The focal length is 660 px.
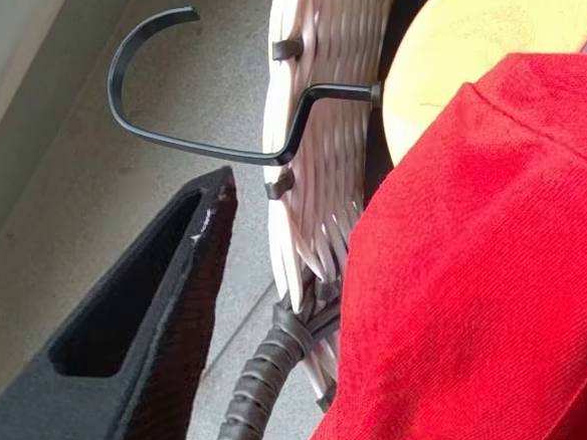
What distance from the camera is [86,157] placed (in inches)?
23.83

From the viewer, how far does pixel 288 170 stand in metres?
0.22

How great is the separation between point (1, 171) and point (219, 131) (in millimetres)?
167

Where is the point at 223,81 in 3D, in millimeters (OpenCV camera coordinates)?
(-57, -115, 559)

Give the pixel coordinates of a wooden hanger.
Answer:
(518, 8)

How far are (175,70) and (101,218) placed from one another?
151 mm

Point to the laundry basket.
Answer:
(338, 48)

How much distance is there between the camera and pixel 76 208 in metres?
0.62

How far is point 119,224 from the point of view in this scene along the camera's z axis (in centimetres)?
61.2

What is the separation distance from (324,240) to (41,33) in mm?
317

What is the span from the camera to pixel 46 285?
64.5 cm

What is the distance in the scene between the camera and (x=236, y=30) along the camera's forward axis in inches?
21.61

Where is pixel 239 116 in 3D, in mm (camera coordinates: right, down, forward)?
(-44, -87, 559)

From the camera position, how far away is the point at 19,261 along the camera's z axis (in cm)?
64.4

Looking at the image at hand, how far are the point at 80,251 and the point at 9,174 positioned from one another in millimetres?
107

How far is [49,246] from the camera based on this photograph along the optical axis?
635 mm
